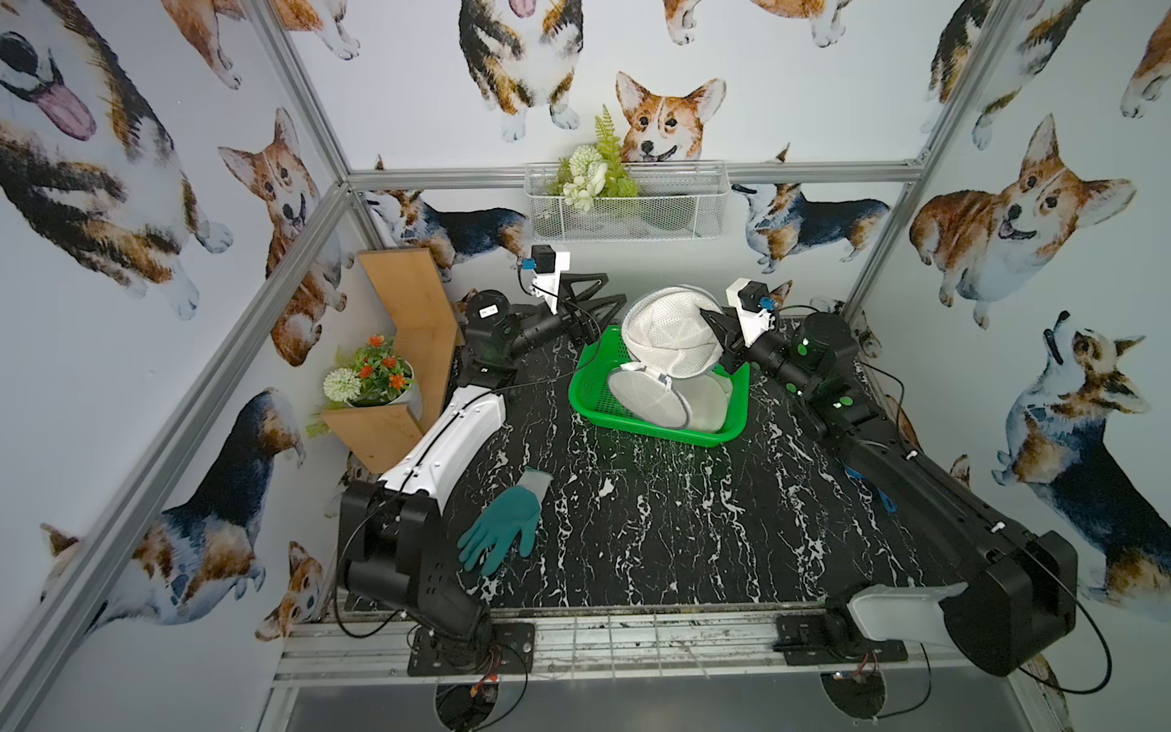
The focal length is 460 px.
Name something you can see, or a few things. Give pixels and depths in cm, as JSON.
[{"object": "white artificial flowers with fern", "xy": [590, 173], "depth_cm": 80.6}, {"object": "green work glove", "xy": [510, 510], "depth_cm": 91.1}, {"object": "wooden shelf", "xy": [413, 293], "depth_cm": 105.0}]
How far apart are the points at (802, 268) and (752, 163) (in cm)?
33.5
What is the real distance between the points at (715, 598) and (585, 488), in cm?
31.5
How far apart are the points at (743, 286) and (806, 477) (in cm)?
54.0
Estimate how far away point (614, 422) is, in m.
0.922
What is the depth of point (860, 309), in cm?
123.2
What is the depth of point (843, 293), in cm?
122.5
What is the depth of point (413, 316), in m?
1.121
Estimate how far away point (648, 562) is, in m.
0.845
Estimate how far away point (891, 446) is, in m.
0.519
